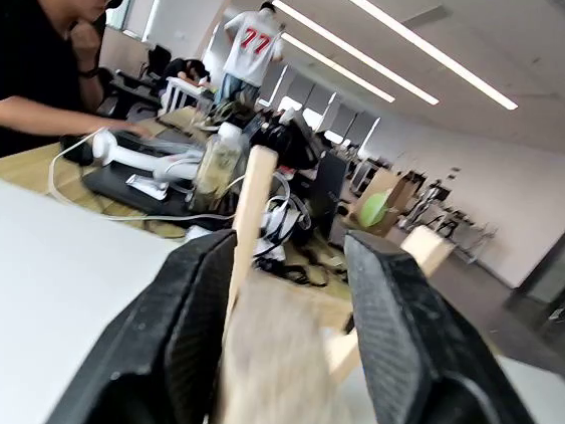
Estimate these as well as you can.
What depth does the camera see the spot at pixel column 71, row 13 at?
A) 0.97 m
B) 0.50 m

A)

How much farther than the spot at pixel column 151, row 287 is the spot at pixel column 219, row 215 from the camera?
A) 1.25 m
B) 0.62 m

B)

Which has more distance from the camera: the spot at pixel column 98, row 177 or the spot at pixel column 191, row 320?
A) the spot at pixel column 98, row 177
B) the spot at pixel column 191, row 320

A)

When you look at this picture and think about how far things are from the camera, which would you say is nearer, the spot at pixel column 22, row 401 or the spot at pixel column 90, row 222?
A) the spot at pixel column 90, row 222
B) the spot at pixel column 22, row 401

B)

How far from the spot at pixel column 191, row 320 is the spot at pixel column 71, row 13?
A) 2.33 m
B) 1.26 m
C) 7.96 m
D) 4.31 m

B)

